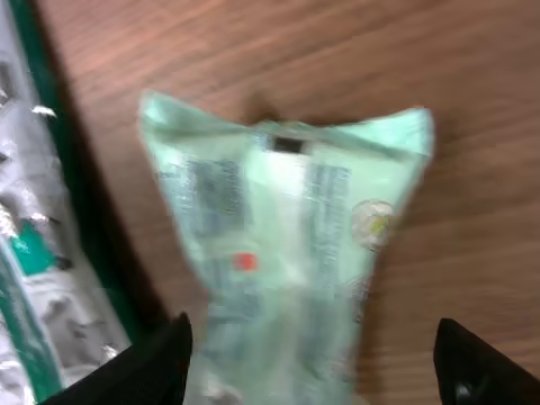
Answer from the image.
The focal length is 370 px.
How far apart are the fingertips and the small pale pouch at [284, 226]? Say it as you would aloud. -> three centimetres
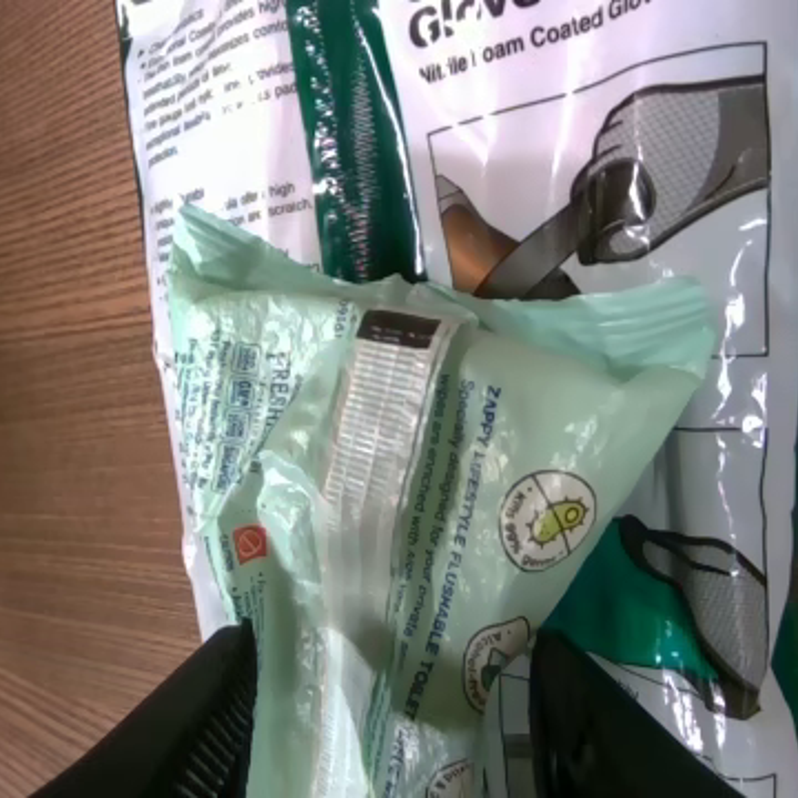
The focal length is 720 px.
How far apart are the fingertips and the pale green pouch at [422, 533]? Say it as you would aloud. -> two centimetres
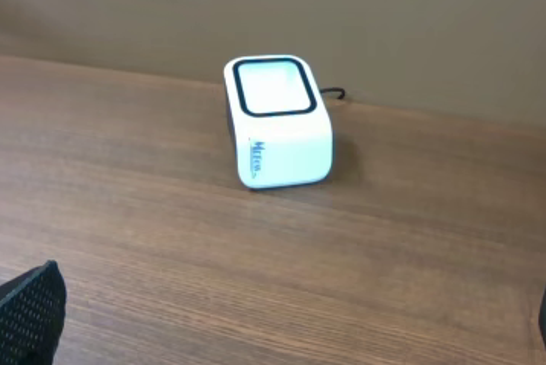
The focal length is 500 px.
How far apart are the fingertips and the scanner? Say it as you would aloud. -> thirty-five centimetres
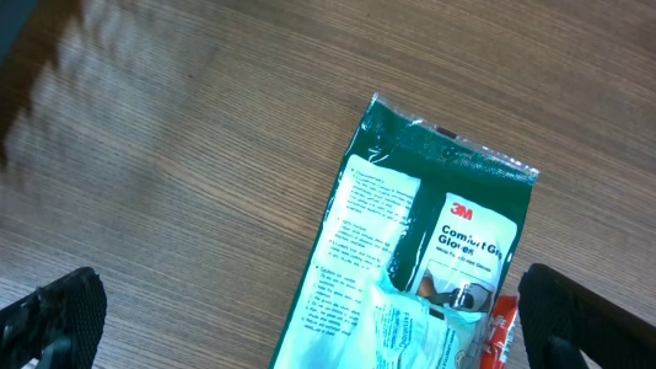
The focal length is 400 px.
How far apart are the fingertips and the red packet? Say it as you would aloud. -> twenty-one centimetres
